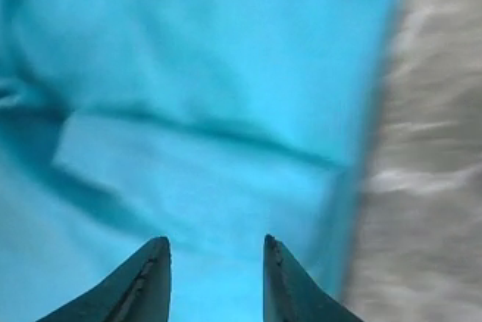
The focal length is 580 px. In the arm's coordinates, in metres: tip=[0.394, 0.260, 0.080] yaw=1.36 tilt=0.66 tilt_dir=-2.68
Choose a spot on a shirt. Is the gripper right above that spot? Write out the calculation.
Shirt: at (150, 21)
Spot straight below the gripper: (287, 185)
Error right in the image ≈ -0.054 m
Error up in the image ≈ 0.050 m
Image right, in the arm's axes = (cos(yaw), sin(yaw)) = (cos(1.36), sin(1.36)) = (0.209, 0.978)
Image up, in the arm's axes = (-sin(yaw), cos(yaw)) = (-0.978, 0.209)
Move = error right · image right + error up · image up = -0.054 · (0.209, 0.978) + 0.050 · (-0.978, 0.209) = (-0.060, -0.042) m
Goal = tip + move = (0.394, 0.260) + (-0.060, -0.042) = (0.334, 0.218) m
Distance to move = √((-0.060)² + (-0.042)²) = 0.073 m
Lined up (within 0.02 m)? 0.073 ≥ 0.02, so no
